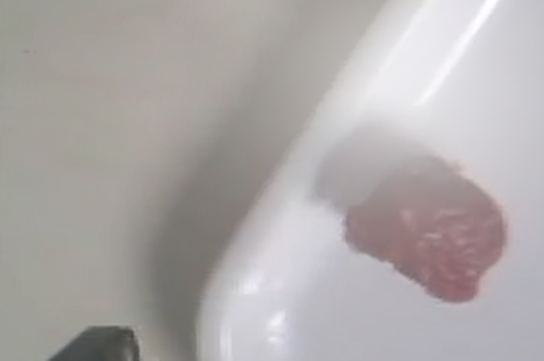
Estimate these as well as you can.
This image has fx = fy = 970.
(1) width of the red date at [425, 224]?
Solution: 26 millimetres
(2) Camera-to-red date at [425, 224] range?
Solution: 173 millimetres
